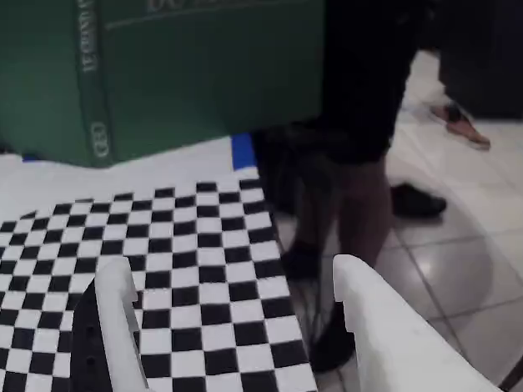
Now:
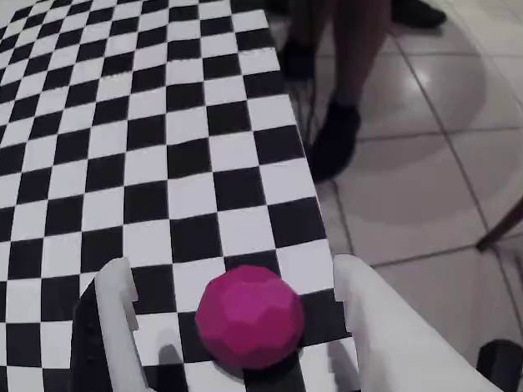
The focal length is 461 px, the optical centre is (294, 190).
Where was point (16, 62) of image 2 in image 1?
[63, 257]
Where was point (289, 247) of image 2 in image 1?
out of view
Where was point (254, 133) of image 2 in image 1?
[271, 345]
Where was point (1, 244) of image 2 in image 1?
out of view
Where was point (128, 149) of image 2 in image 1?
[171, 351]
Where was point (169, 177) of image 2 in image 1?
[206, 375]
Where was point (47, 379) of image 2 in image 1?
out of view
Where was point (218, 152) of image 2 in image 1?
[242, 359]
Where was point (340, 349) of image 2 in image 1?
out of view
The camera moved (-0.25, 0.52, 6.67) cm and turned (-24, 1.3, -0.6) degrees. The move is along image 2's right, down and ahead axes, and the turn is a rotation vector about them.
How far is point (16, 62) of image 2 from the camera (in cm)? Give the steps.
In image 1: (63, 257)
Lens distortion: too large to triangulate
Depth by eye ≈ 24.2 cm
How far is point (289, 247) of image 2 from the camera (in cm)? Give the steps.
In image 1: out of view, so can't triangulate
Depth by eye ≈ 17.6 cm
